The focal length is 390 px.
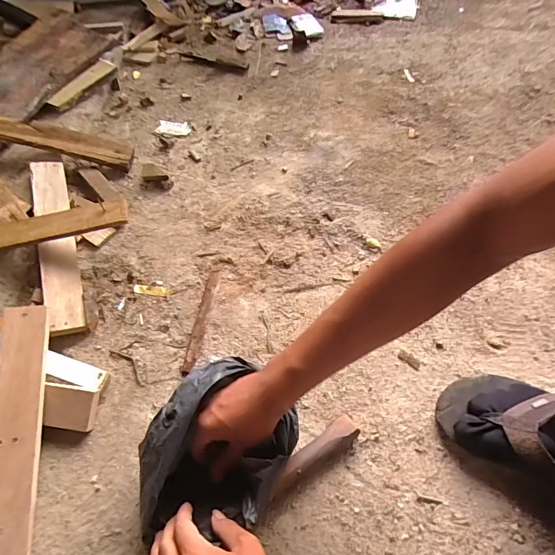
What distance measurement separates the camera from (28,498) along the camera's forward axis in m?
0.440

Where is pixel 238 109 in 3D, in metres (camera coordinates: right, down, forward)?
(-0.086, -0.374, 0.881)

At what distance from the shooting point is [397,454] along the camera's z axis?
489 millimetres

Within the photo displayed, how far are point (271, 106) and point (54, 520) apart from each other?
824 mm

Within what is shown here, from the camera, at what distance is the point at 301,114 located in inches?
33.96

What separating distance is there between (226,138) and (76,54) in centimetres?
38.7

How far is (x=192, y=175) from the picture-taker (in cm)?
76.4

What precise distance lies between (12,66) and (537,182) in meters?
0.990

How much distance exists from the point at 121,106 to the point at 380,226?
2.074 ft

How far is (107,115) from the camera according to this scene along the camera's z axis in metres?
0.868

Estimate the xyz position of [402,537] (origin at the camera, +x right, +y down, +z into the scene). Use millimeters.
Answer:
(140, 291, 443)

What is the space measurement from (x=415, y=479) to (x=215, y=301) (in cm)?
35.9

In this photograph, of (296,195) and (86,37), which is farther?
(86,37)

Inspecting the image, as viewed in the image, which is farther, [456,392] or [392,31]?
[392,31]

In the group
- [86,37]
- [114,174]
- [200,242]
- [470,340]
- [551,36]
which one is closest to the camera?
[470,340]

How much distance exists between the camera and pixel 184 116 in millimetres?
871

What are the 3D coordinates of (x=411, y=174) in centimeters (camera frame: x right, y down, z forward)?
(25.6, -19.6, 75.5)

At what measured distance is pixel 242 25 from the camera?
1.044 meters

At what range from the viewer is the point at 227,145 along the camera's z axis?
81.0 centimetres

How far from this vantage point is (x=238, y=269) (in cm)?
65.0

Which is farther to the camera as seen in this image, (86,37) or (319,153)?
(86,37)

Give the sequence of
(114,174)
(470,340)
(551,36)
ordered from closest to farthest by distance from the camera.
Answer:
(470,340)
(114,174)
(551,36)

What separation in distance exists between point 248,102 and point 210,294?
0.512 meters
